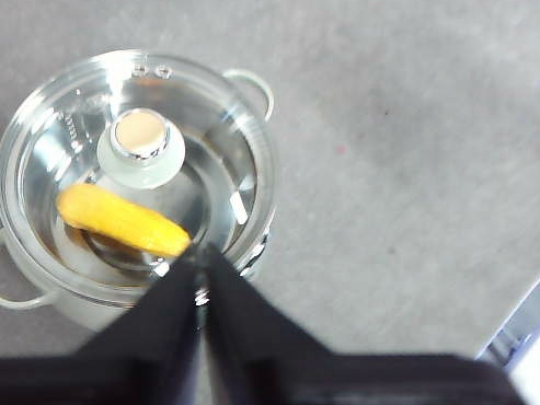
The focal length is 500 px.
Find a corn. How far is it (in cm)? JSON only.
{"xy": [87, 207], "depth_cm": 46.1}
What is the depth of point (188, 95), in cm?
48.7
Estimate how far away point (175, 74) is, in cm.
47.5
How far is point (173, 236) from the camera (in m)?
0.463
